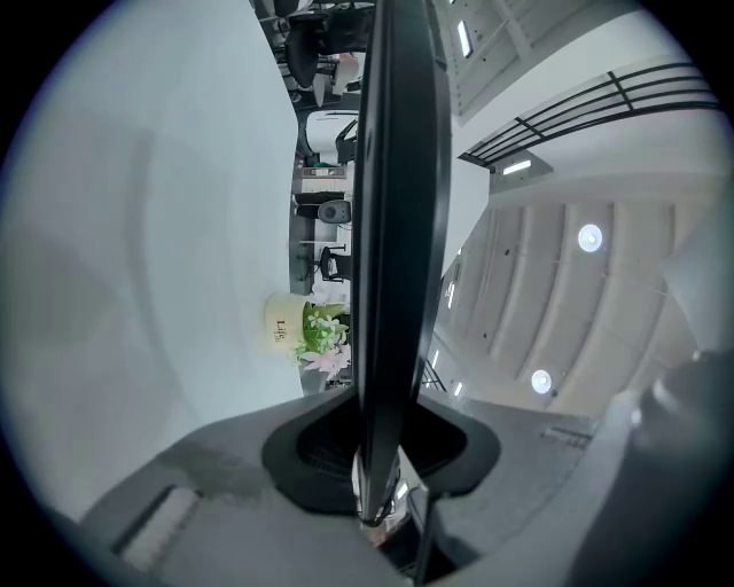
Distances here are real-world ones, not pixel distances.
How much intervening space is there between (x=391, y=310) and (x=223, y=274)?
0.770 feet

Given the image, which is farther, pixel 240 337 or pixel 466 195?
pixel 466 195

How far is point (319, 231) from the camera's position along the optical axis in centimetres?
283.2

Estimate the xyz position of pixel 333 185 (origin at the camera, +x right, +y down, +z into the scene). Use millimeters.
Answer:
(-554, -1641, 2240)

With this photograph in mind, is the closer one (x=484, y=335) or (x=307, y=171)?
(x=307, y=171)

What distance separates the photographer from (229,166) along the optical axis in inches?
6.04

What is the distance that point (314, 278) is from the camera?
3.101m

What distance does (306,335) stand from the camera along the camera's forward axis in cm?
32.4

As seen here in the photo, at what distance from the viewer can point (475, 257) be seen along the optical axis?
603.4 centimetres

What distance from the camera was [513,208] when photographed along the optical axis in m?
4.243

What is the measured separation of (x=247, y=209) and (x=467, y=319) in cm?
744.6

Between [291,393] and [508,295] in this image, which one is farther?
[508,295]

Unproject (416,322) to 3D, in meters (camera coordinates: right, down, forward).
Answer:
(0.018, 0.010, 0.066)

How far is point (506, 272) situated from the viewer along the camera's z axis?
4.771m

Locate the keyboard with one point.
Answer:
(395,228)

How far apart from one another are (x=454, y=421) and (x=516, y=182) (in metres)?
5.752

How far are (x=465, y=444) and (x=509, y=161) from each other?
658.1 cm

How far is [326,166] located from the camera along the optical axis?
2.146m
